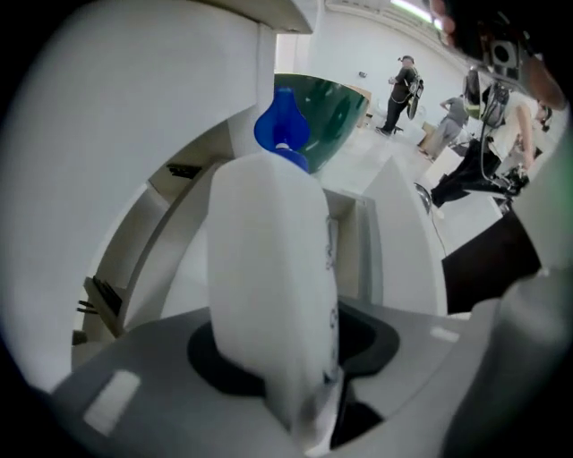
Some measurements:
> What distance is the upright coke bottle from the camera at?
Not in frame
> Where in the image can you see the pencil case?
No pencil case visible
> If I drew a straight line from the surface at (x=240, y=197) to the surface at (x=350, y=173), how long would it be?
1357mm
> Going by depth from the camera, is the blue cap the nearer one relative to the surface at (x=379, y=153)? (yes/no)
Yes
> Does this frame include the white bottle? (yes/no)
Yes
